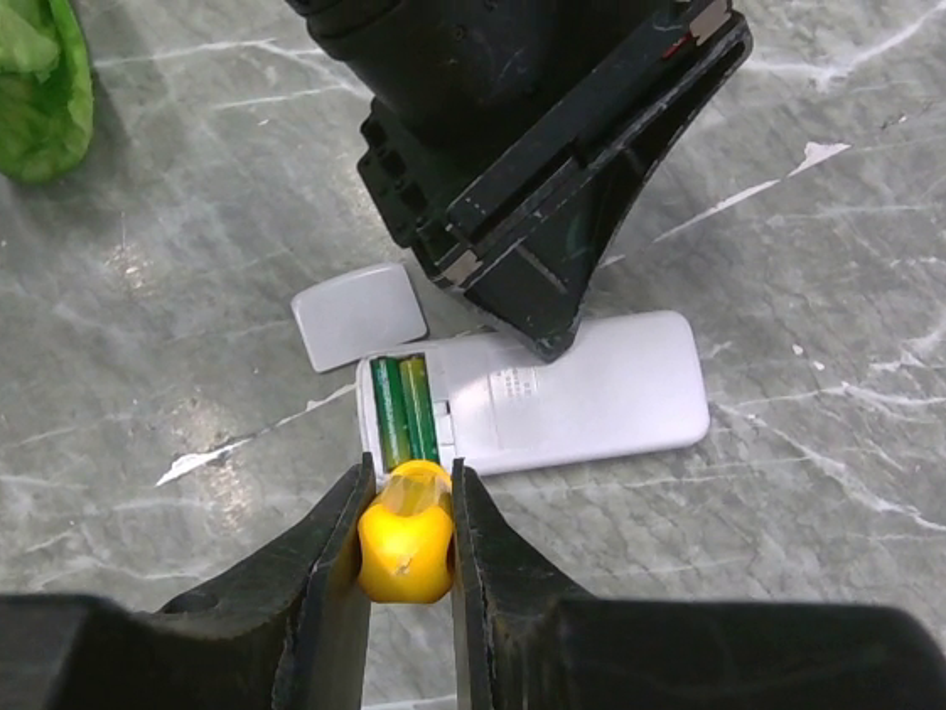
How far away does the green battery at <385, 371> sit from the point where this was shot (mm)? 257 mm.
